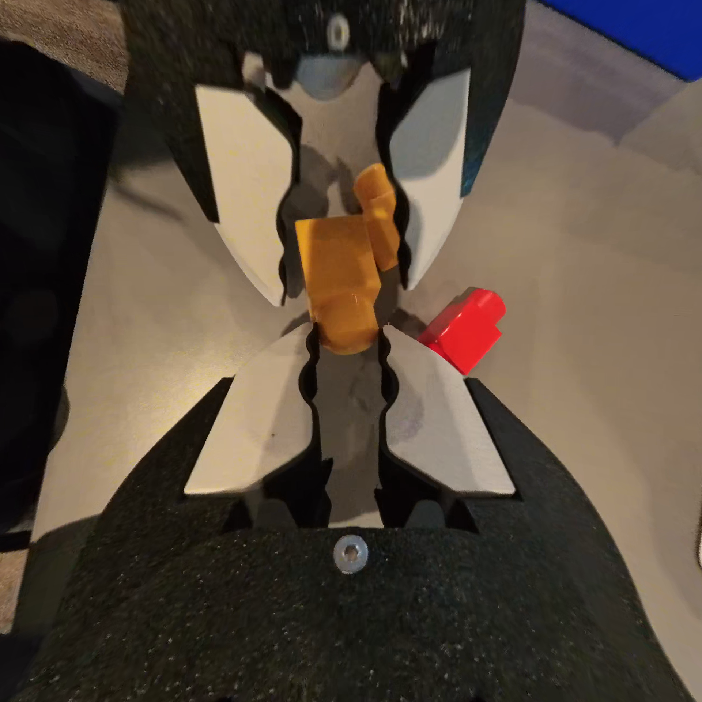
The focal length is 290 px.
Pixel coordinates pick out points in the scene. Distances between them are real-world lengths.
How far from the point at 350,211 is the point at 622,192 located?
0.236m

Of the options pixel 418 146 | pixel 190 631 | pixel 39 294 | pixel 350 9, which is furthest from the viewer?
pixel 39 294

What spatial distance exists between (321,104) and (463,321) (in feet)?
0.564

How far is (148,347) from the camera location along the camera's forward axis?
17.7 centimetres

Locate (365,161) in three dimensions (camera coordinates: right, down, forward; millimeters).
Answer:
(10, -131, 203)

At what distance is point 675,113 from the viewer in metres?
0.257

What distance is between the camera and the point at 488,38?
0.269 feet

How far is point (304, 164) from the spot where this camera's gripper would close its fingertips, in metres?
0.128

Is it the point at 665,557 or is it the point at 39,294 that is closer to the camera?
the point at 39,294

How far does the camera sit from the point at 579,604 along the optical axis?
0.149ft

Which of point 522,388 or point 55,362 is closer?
point 55,362

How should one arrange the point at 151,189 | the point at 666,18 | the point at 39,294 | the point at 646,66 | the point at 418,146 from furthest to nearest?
1. the point at 646,66
2. the point at 666,18
3. the point at 151,189
4. the point at 39,294
5. the point at 418,146

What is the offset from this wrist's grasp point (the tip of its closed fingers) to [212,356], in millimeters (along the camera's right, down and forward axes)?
(-87, 13, 42)

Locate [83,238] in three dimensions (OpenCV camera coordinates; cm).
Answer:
(-15.1, -6.3, 16.7)

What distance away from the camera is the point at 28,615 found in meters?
0.167

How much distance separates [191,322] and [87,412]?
0.077m

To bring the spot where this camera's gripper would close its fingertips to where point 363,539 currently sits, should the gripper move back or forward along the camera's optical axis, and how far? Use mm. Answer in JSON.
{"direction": "back", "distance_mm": 92}

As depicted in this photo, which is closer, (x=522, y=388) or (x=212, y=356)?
(x=212, y=356)

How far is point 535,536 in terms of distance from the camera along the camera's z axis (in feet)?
0.177

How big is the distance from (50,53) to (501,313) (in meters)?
1.279

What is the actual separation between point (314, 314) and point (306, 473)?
7.8cm

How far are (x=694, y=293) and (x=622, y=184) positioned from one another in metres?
0.121

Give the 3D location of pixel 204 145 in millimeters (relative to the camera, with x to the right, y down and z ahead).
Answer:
(-45, -63, 90)

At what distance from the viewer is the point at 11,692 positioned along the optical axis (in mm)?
158

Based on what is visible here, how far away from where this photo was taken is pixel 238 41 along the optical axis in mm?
72

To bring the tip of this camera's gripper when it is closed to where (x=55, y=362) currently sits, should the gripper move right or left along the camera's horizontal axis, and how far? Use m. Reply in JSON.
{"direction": "left", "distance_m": 0.164}

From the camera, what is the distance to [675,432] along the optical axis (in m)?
0.263
